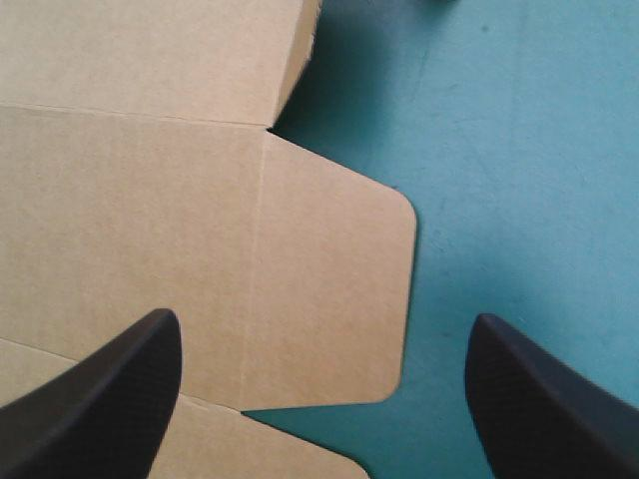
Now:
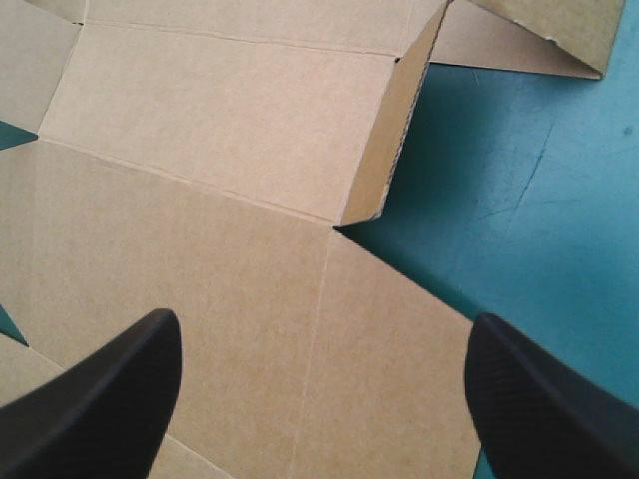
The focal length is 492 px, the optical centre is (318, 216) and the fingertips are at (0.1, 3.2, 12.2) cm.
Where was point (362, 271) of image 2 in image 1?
[296, 163]
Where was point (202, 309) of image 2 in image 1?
[144, 234]
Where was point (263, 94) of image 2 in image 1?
[189, 34]
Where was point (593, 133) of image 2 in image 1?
[461, 34]
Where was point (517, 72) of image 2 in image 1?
out of view
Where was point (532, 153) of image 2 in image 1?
[419, 55]
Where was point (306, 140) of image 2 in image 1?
[233, 65]
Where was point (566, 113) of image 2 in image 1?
[440, 22]
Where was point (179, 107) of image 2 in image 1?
[108, 54]
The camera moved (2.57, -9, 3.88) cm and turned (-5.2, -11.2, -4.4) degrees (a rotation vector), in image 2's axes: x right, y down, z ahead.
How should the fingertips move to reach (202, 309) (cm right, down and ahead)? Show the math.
In image 1: (144, 234)
Lens distortion: small
Corrected for the turn = (144, 234) rotated by (5.2, 11.2, 4.4) degrees = (247, 180)
Shift in y = 180 - 309 = -129 px
Pixels from centre = 180 - 216 = -36 px
Depth = (focal length * move down - pixels from centre * move ahead) / shift = (492 * (-9) - (-36) * 3.88) / (-129) = (-4428 - (-139.68)) / (-129) = -4288.32 / (-129) = 33.2 cm
Right of the camera = (x - centre x) * depth / focal length = (202 - 318) * 33.2 / 492 = -7.8 cm
Down from the camera = (y - centre y) * depth / focal length = (309 - 216) * 33.2 / 492 = 6.3 cm
From the fingertips = (right, down, depth) - fingertips = (-7.8, 6.3, 33.2) - (0.1, 3.2, 12.2) = (-7.9, 3.1, 21.0) cm
Would closing now pinch that exact spot? no
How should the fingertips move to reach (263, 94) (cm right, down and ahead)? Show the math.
In image 1: (189, 34)
Lens distortion: small
Corrected for the turn = (189, 34) rotated by (5.2, 11.2, 4.4) degrees = (301, -18)
Shift in y = -18 - 94 = -112 px
Pixels from centre = -18 - 216 = -234 px
Depth = (focal length * move down - pixels from centre * move ahead) / shift = (492 * (-9) - (-234) * 3.88) / (-112) = (-4428 - (-907.92)) / (-112) = -3520.08 / (-112) = 31.4 cm
Right of the camera = (x - centre x) * depth / focal length = (263 - 318) * 31.4 / 492 = -3.5 cm
Down from the camera = (y - centre y) * depth / focal length = (94 - 216) * 31.4 / 492 = -7.8 cm
From the fingertips = (right, down, depth) - fingertips = (-3.5, -7.8, 31.4) - (0.1, 3.2, 12.2) = (-3.6, -11.0, 19.2) cm
Would closing now pinch that exact spot? no
